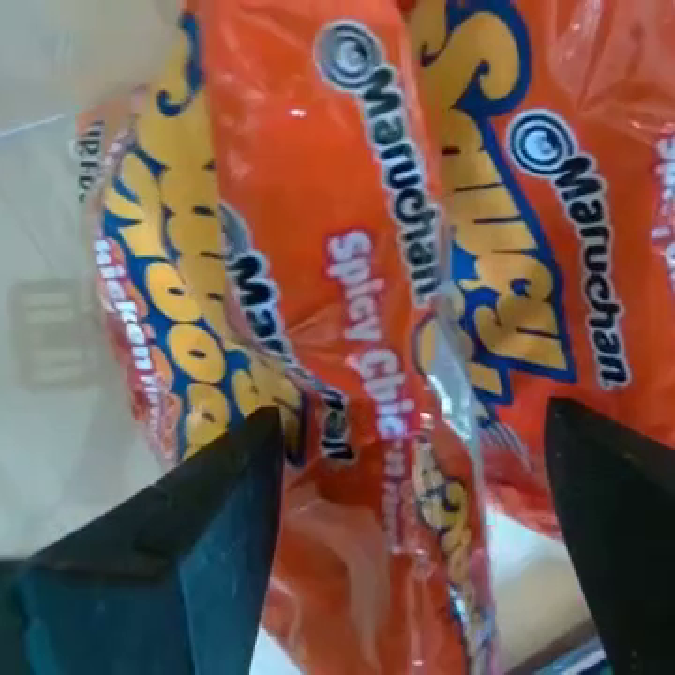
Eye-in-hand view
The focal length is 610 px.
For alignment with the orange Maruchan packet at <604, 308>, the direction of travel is right.
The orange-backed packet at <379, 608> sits 3 centimeters from the gripper's fingertips.
